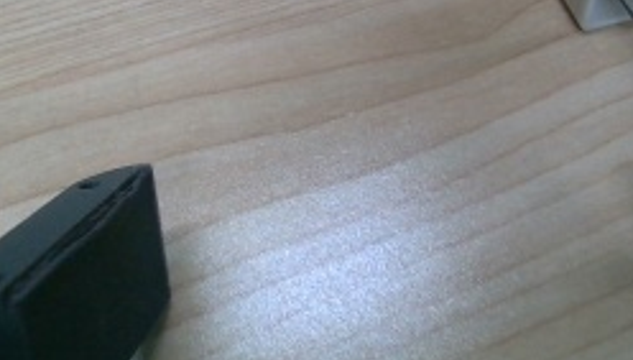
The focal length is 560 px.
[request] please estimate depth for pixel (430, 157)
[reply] It's 4.2 in away.
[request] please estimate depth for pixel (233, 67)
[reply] It's 4.8 in away.
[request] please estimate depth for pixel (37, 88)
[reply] It's 4.8 in away.
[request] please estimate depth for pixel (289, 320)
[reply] It's 3.8 in away.
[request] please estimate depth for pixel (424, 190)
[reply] It's 4.1 in away.
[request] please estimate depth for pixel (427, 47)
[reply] It's 4.7 in away.
